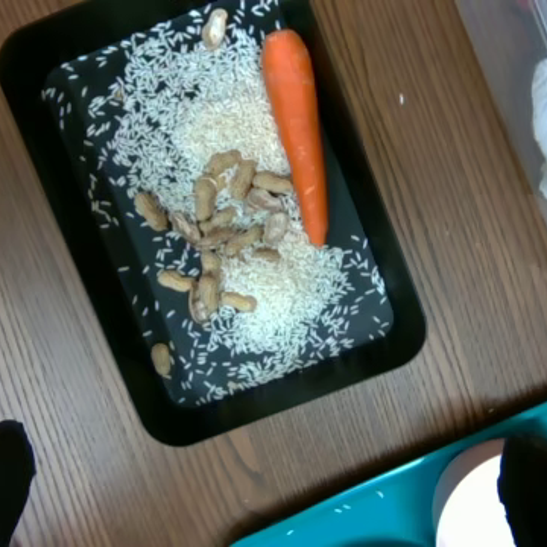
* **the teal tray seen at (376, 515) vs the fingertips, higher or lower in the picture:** lower
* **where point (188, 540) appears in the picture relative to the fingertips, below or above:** below
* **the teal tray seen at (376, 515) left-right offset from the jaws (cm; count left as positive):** -7.7
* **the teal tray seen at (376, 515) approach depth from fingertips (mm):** 167
